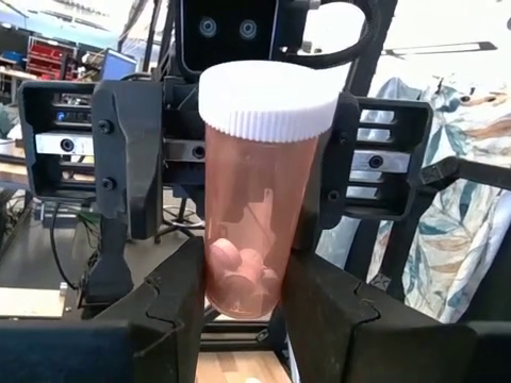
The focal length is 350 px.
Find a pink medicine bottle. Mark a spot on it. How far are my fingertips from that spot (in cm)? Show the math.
Where the fingertips would meet: at (247, 254), depth: about 11.0 cm
Pink medicine bottle: at (268, 102), depth: about 6.7 cm
Forward = object depth - fingertip depth = 6.7 - 11.0 = -4.3 cm
Right of the fingertips: about 0.0 cm
Down from the fingertips: about -3.7 cm
Straight-line distance = sqrt(forward^2 + right^2 + down^2) = sqrt((-4.3)^2 + 0.0^2 + (-3.7)^2) = 5.7 cm
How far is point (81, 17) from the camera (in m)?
4.55
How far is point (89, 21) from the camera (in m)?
4.56
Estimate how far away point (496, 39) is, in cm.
255.0
